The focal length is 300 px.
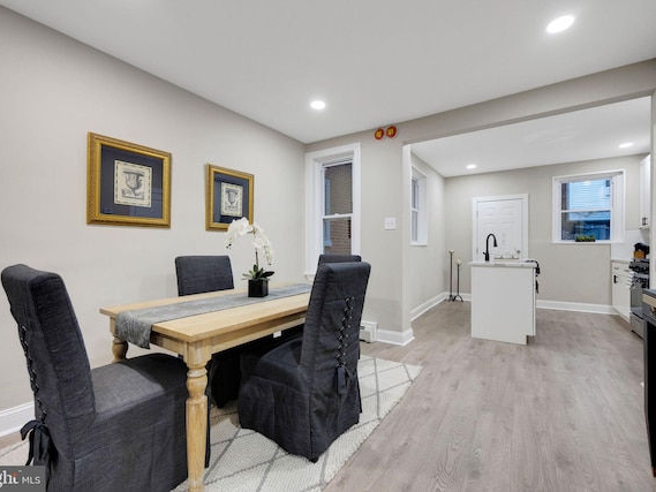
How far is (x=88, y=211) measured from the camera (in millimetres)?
2113

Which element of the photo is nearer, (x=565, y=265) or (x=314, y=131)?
(x=314, y=131)

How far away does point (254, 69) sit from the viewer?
94.7 inches

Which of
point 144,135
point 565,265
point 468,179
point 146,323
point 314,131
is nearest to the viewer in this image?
point 146,323

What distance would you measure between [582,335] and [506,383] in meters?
2.03

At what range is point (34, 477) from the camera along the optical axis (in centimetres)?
115

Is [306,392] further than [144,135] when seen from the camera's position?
No

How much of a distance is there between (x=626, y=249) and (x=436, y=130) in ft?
12.4

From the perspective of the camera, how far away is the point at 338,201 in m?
4.06

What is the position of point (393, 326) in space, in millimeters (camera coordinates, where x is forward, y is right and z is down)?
(3439, 757, 925)

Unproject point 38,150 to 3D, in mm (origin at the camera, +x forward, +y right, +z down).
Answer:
(1926, -1805, -597)

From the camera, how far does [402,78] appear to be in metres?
2.49

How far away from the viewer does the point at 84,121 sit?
83.0 inches

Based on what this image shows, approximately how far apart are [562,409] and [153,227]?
3278 millimetres

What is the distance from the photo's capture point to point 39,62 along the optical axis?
1.94 m

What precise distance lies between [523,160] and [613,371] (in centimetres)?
351

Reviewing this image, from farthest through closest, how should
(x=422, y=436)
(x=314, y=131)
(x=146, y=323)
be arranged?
(x=314, y=131)
(x=422, y=436)
(x=146, y=323)

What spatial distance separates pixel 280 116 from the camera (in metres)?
3.27

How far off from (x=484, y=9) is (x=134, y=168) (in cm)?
260

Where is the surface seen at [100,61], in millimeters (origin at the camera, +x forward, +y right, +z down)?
(2199, -1625, -1321)

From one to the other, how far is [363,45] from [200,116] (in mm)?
1626

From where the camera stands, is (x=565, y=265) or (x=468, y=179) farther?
(x=468, y=179)

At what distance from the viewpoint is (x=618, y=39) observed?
1.97 metres
